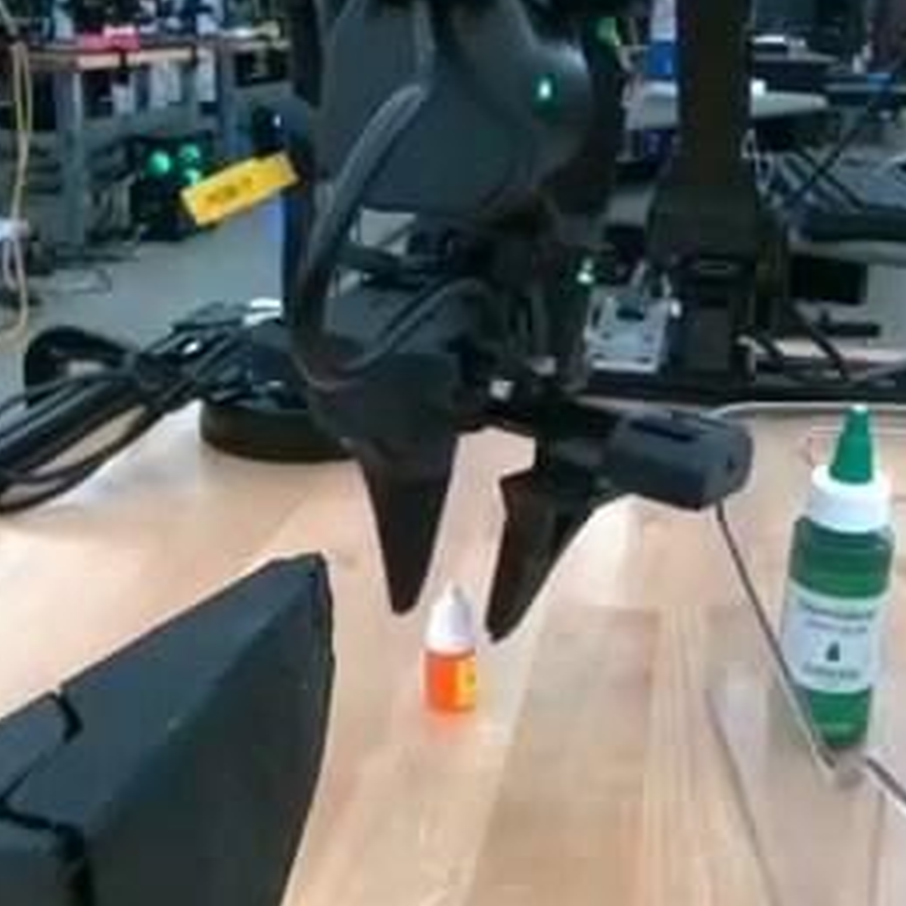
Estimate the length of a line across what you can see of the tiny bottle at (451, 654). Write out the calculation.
True size: about 4.7 cm
Edge pixels: (451, 585), (451, 711)
Size in pixels = 711 - 585 = 126 px
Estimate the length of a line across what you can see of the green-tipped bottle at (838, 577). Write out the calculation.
True size: about 3.1 cm
Edge pixels: (793, 573), (887, 583)
Size in pixels = sqrt((887 - 793)^2 + (583 - 573)^2) = 95 px
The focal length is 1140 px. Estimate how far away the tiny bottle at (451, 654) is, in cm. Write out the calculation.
Depth = focal length * true size / size in pixels = 1140 * 4.7 / 126 = 42.5 cm
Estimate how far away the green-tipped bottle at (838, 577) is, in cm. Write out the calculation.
Depth = focal length * true size / size in pixels = 1140 * 3.1 / 95 = 37.2 cm
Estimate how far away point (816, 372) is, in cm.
77.9
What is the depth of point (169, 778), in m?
0.07
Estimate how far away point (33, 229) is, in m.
4.54
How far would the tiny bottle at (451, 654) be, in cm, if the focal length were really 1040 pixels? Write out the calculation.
Depth = focal length * true size / size in pixels = 1040 * 4.7 / 126 = 38.8 cm
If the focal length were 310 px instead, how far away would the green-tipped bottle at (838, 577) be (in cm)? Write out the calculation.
Depth = focal length * true size / size in pixels = 310 * 3.1 / 95 = 10.1 cm
